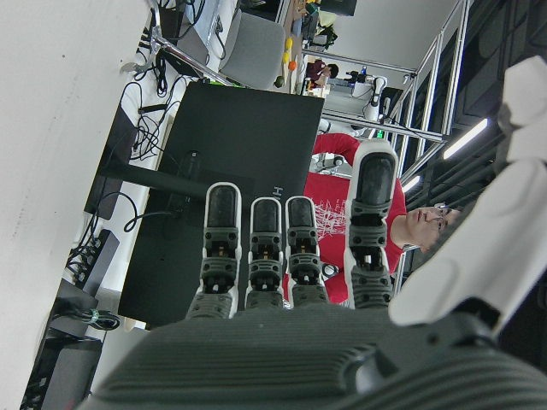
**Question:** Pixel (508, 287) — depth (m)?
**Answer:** Roughly 0.085 m

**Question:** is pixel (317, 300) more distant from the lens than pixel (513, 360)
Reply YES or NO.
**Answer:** YES

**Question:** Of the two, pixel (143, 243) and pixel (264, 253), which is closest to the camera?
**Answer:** Pixel (264, 253)

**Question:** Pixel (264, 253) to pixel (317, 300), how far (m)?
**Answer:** Roughly 0.038 m

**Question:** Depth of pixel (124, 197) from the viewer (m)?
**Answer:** Roughly 1.012 m

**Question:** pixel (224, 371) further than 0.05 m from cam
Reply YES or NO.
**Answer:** YES

